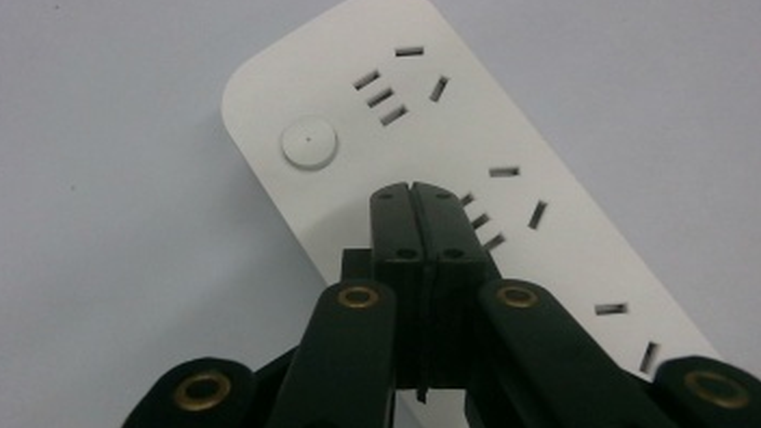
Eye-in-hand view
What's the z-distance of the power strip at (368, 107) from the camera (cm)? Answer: 12.4 centimeters.
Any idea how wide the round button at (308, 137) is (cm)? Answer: 1.4 centimeters.
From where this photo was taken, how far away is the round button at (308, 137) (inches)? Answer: 4.8 inches.
